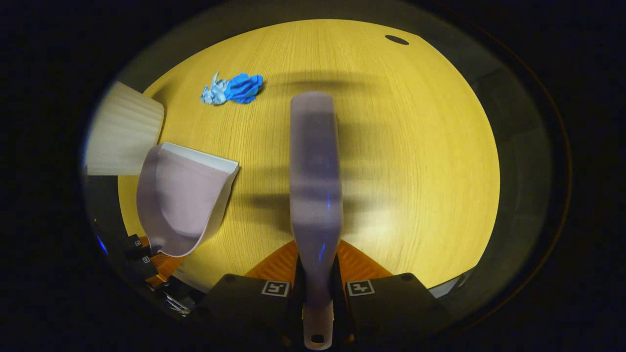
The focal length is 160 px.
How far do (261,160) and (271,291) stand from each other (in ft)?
0.424

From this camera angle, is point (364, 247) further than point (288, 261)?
Yes

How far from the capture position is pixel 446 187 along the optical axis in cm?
13.3

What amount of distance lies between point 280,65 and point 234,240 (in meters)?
0.257

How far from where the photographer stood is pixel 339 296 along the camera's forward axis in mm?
59

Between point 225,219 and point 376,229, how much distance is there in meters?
0.162

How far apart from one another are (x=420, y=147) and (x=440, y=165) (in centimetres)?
3.6

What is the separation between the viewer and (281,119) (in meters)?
0.150

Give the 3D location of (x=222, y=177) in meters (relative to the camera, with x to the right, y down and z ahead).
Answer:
(-0.101, -0.003, 0.152)

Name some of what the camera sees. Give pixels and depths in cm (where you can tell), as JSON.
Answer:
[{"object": "lilac plastic broom", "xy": [315, 186]}, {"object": "yellow wood-grain tabletop", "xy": [415, 146], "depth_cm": 13.9}]

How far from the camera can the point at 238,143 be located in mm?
151

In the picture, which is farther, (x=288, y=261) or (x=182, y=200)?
(x=182, y=200)

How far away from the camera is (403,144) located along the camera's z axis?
0.140 m

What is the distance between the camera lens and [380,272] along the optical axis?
77 mm

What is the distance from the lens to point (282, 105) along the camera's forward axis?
15.1 cm

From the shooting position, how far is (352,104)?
146 mm

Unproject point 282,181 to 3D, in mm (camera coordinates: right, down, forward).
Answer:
(-30, 1, 148)

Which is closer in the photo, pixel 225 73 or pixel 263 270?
pixel 263 270
